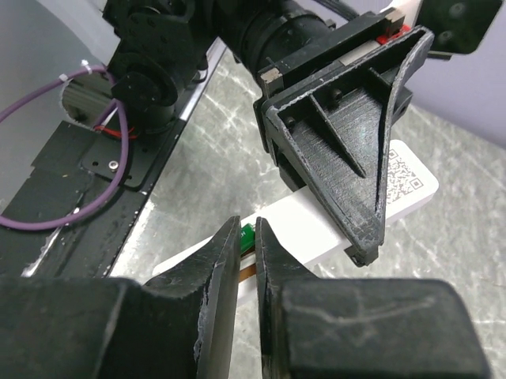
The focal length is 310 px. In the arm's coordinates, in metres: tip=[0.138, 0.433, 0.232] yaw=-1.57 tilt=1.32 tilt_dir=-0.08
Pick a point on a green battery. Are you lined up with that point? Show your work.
Green battery: pixel (248, 229)
Going straight down, the gripper lands at: (247, 226)
Gap right in the image: about 0.000 m
Gap up in the image: about -0.002 m
Image right, in the arm's axes = (cos(yaw), sin(yaw)) = (cos(-1.57), sin(-1.57)) = (0.001, -1.000)
Image up, in the arm's axes = (-sin(yaw), cos(yaw)) = (1.000, 0.001)
Move = gap right * image right + gap up * image up = 0.000 * (0.001, -1.000) + (-0.002) * (1.000, 0.001) = (-0.002, 0.000) m
New position = tip + move = (0.138, 0.433) + (-0.002, 0.000) = (0.136, 0.433) m
Distance to move = sqrt((-0.002)^2 + 0.000^2) = 0.002 m
Lined up (within 0.02 m)? 0.002 < 0.02, so yes
